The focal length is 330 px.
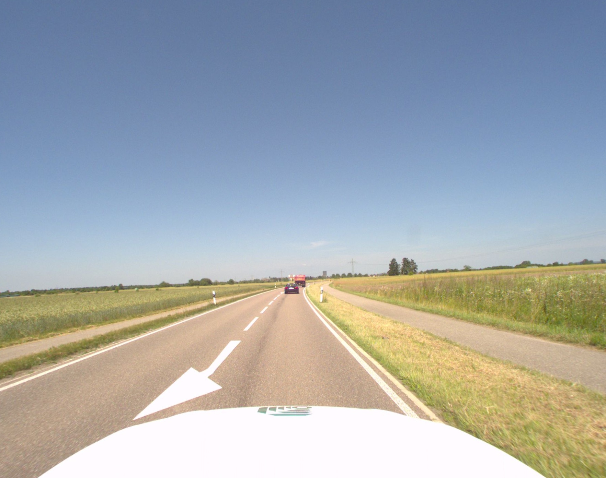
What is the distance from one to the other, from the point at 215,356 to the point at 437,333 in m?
7.43

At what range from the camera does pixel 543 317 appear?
1208 cm

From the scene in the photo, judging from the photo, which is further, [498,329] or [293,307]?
[293,307]

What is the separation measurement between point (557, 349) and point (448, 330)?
3538 millimetres

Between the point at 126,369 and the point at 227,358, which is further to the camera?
the point at 227,358

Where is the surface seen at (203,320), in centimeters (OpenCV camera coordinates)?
(-403, 325, 1286)

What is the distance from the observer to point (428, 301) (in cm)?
2050

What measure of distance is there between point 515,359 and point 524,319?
6731 mm

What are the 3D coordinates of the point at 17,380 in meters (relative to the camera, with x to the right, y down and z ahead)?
(-4.59, 2.23, 4.81)

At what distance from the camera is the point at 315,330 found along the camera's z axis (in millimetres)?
10068

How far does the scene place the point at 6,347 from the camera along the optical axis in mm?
10961

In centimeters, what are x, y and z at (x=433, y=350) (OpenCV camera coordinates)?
(280, 238, 716)

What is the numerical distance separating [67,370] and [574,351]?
10674 millimetres

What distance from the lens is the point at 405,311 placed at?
18.4 metres

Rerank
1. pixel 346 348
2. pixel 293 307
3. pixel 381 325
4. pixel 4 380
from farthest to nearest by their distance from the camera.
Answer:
pixel 293 307 → pixel 381 325 → pixel 346 348 → pixel 4 380

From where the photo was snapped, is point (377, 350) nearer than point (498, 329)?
Yes

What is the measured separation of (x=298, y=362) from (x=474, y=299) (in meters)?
15.3

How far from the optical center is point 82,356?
21.6 ft

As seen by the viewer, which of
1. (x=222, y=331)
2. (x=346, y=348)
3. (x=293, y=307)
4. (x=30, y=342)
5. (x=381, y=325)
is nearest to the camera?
(x=346, y=348)

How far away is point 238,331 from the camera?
989cm

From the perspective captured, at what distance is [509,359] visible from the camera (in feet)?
23.2

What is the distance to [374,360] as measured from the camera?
241 inches

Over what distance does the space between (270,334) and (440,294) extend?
15.8m
